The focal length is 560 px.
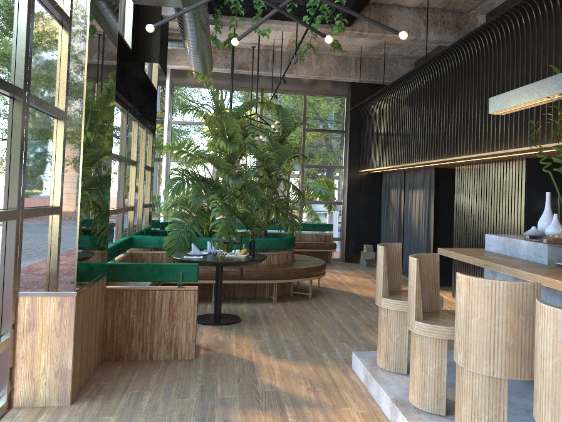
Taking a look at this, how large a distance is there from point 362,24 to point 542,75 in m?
3.68

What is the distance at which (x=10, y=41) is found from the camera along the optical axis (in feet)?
12.4

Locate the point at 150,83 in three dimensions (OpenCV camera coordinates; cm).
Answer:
(-184, -180, 793)

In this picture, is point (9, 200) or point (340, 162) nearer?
point (9, 200)

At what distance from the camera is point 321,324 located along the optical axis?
6.54 metres

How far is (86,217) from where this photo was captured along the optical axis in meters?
4.24

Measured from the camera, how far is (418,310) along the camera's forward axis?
3.62m

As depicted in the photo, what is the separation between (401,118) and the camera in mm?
9435

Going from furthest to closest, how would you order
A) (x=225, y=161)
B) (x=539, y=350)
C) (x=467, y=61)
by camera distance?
(x=225, y=161) → (x=467, y=61) → (x=539, y=350)

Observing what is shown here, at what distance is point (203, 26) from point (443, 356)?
5169 millimetres

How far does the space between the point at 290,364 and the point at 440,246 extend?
5.18 m

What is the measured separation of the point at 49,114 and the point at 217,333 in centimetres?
301

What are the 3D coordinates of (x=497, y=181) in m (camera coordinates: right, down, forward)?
(2.82, -0.38, 7.03)

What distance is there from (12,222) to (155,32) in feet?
15.6

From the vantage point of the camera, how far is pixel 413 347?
3687 mm

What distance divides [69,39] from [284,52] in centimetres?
792

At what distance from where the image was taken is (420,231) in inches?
383

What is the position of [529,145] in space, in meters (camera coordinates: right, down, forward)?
(2.48, -0.65, 5.34)

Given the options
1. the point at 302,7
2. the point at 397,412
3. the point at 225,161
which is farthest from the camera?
the point at 225,161

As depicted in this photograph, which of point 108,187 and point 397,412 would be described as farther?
point 108,187

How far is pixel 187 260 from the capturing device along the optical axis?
6186 mm

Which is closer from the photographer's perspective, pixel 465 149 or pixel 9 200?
pixel 9 200

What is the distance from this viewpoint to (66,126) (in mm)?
3996
